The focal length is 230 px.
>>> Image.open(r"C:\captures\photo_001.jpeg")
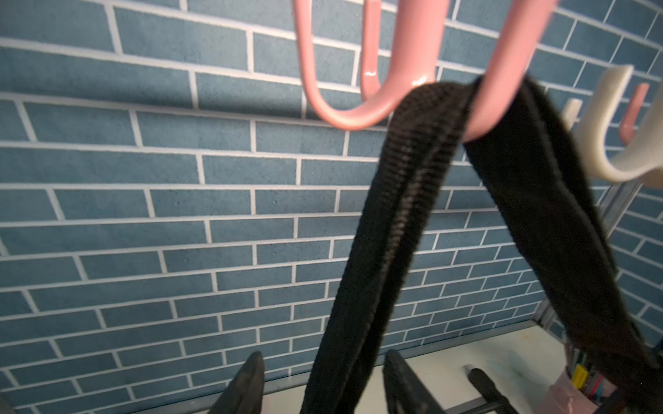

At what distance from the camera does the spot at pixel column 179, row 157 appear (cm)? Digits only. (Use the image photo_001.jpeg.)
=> 27.9
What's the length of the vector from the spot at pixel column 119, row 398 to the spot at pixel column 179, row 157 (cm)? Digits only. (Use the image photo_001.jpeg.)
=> 41.1
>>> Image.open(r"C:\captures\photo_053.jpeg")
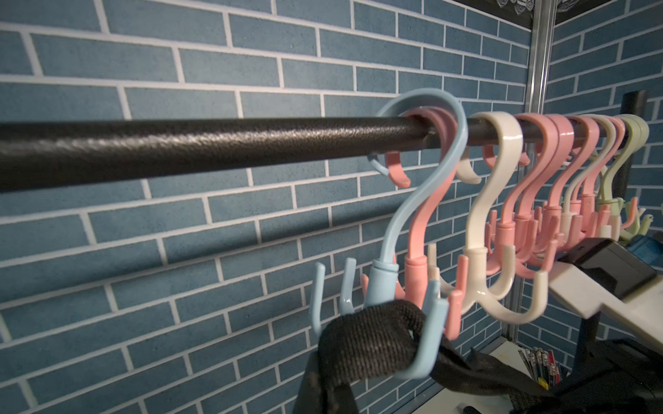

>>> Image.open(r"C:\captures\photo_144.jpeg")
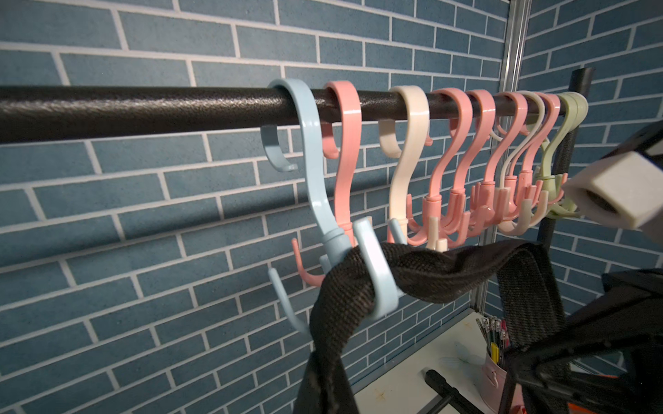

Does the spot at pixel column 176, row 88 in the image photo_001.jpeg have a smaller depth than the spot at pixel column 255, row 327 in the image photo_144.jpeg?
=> yes
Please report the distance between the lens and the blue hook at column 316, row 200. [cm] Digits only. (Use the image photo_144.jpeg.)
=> 10.5
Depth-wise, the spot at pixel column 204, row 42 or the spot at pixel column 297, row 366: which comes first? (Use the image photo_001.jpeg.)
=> spot at pixel column 204, row 42
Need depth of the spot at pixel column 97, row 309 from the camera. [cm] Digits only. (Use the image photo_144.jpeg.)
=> 30.9
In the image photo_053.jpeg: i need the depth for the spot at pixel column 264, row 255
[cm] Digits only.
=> 36.1
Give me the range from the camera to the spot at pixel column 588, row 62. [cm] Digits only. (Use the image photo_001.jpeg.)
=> 37.9
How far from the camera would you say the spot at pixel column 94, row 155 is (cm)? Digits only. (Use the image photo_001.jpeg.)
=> 25.6
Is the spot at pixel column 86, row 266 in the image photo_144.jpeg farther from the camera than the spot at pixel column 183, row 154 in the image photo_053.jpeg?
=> yes
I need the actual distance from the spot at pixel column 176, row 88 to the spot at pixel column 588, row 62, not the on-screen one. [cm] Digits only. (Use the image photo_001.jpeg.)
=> 61.2
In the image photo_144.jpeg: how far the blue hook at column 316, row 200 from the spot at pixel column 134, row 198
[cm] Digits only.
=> 31.0
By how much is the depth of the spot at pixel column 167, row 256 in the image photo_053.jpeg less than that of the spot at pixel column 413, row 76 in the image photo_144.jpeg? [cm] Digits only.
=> 16.6
